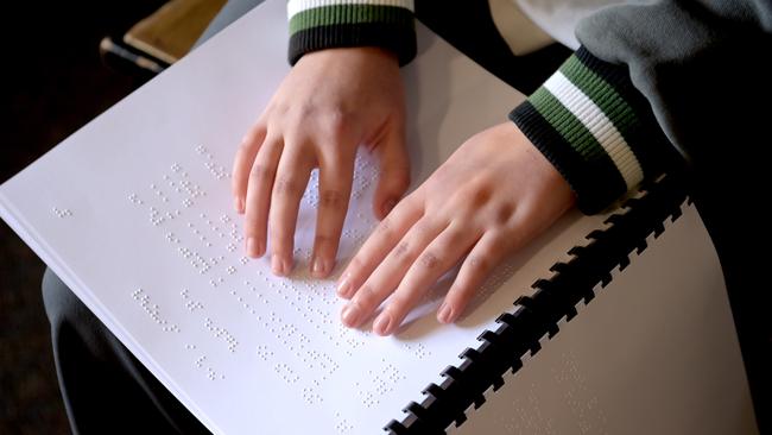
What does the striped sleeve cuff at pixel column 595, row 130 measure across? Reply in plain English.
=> It measures about 8.3 cm.
